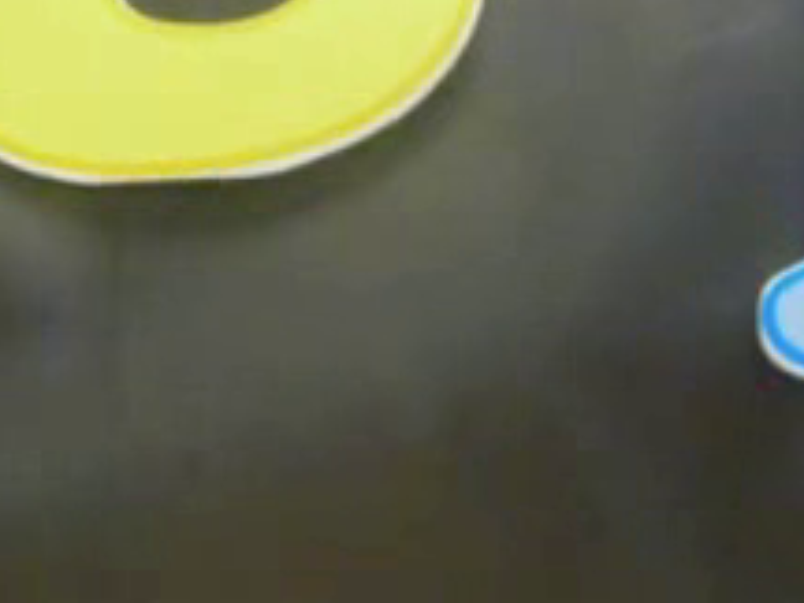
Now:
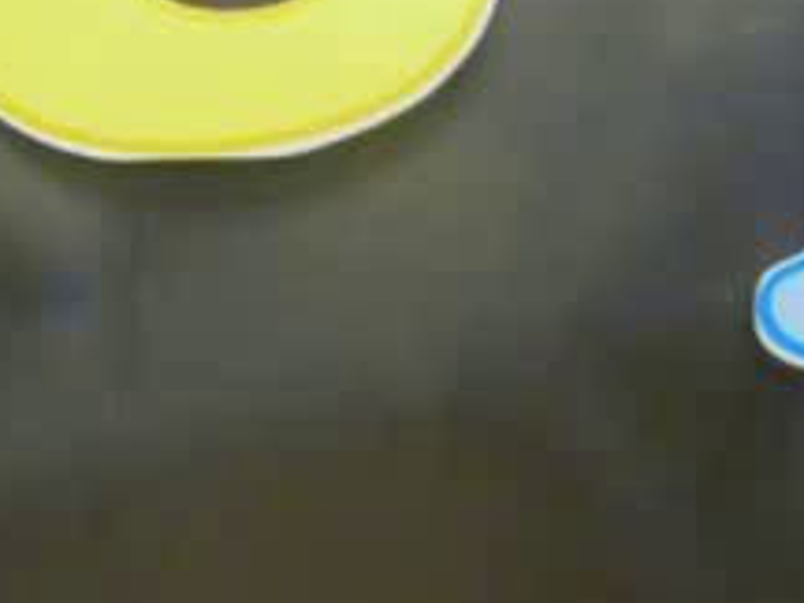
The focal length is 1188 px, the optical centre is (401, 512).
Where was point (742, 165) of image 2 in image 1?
[739, 170]
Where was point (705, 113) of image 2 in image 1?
[699, 117]
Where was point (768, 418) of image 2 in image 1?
[773, 430]
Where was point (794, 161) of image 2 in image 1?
[794, 165]
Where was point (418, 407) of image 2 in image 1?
[413, 429]
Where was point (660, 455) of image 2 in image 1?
[664, 472]
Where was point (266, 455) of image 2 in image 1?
[257, 483]
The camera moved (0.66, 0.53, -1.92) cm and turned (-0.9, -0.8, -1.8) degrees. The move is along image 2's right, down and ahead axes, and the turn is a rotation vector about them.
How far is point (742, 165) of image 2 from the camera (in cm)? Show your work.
In image 1: (739, 170)
Lens distortion: too large to triangulate
Depth by eye ≈ 55.5 cm
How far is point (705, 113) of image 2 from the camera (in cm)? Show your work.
In image 1: (699, 117)
Lens distortion: too large to triangulate
Depth by eye ≈ 55.2 cm
